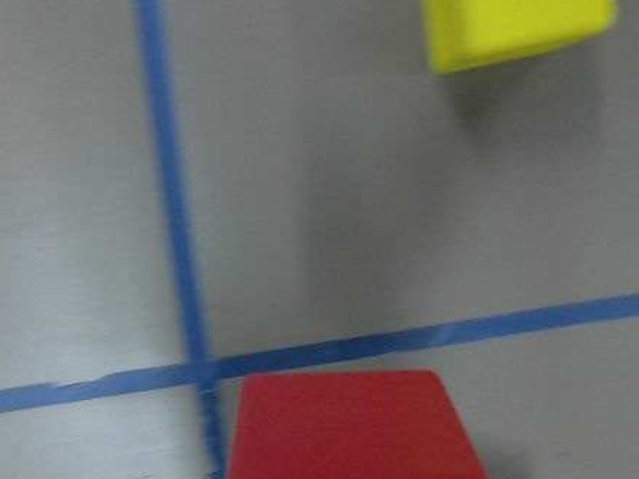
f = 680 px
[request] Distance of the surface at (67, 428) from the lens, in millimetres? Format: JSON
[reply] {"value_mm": 286}
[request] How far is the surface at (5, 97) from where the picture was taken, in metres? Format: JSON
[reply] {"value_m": 0.269}
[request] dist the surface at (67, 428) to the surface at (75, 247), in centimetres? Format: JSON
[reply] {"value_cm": 8.0}
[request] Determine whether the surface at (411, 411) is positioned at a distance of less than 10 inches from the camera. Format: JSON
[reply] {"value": true}
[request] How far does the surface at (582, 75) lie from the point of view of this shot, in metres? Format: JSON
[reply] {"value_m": 0.284}
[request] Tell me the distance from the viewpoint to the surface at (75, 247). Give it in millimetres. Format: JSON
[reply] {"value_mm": 278}
